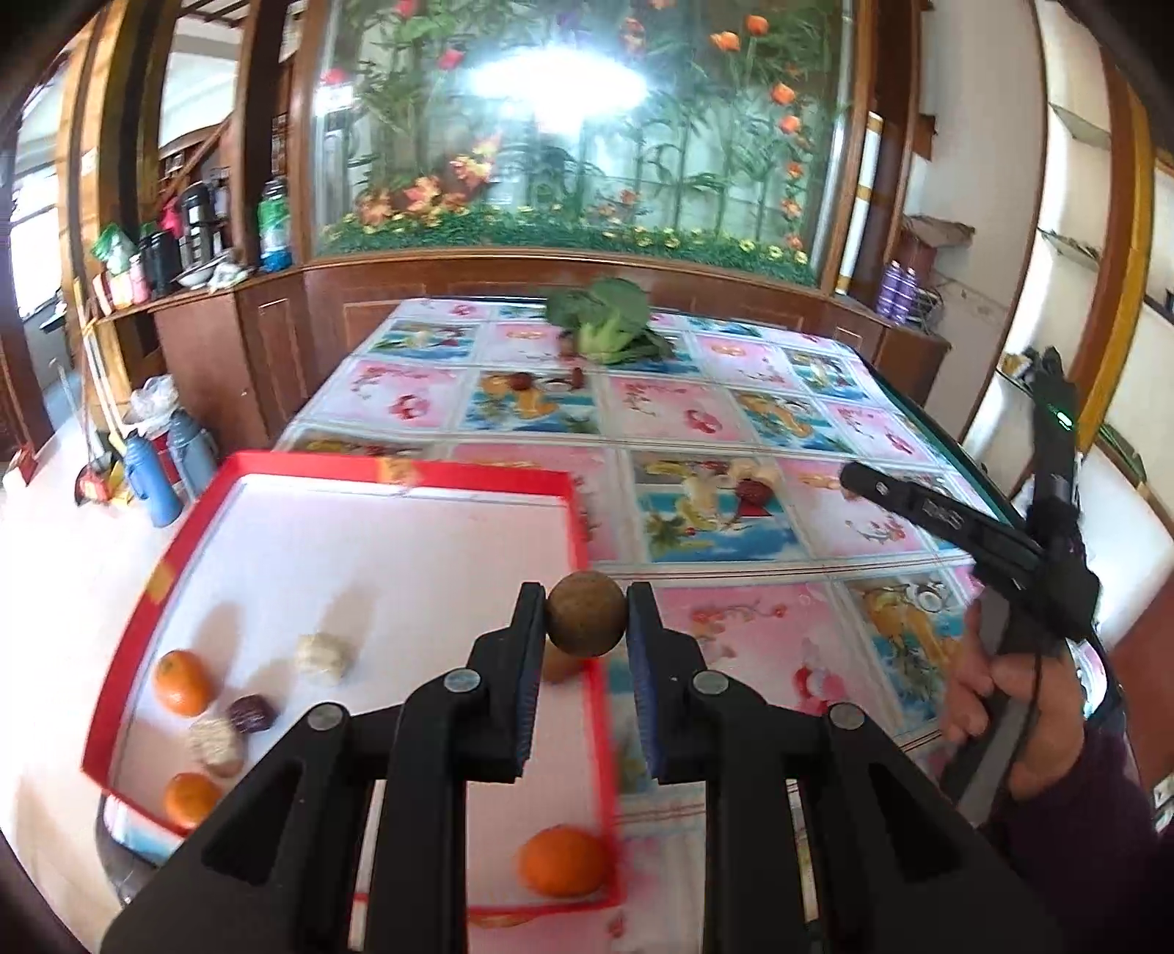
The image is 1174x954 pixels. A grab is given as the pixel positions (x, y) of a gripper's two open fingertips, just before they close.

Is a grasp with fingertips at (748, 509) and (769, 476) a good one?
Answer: Yes

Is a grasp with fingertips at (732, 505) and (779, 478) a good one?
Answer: Yes

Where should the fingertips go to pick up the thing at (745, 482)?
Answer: [[724, 478], [781, 496]]

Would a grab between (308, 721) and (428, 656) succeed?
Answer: No

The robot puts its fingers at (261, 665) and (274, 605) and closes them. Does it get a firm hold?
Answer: No

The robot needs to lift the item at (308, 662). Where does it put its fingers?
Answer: [[279, 663], [379, 665]]

